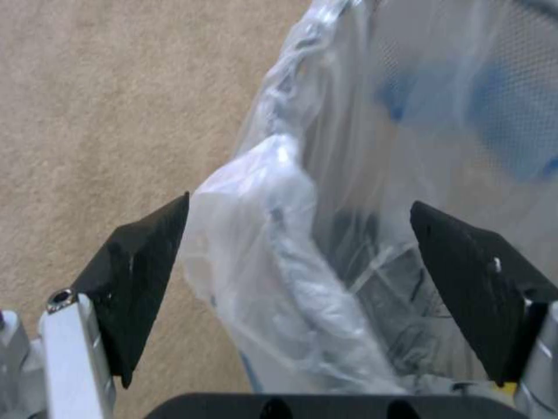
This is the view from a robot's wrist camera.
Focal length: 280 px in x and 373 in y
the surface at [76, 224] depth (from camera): 39cm
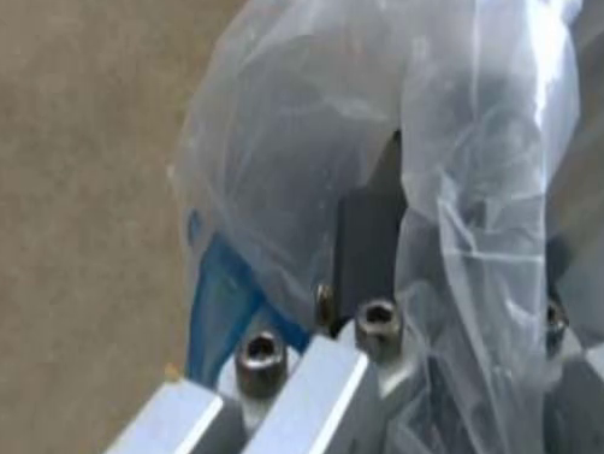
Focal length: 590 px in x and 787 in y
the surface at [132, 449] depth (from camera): 8cm
